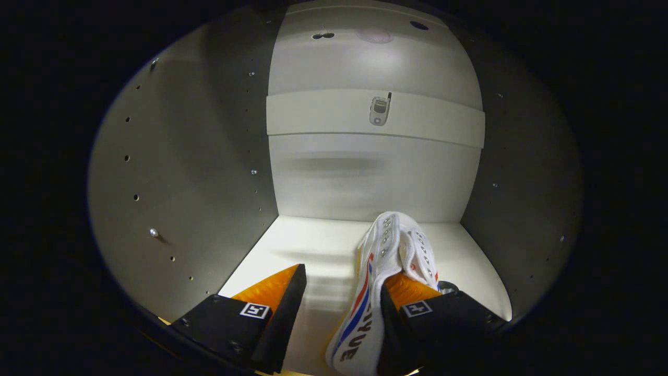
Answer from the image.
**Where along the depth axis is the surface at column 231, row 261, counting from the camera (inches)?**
6.4 inches

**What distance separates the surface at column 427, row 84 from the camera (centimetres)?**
17.3 centimetres

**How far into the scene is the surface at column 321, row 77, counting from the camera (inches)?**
7.4 inches

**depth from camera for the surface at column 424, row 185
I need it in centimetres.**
24.7 centimetres

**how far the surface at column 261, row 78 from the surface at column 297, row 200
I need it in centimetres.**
24.0 centimetres

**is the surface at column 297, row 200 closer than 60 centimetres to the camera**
yes

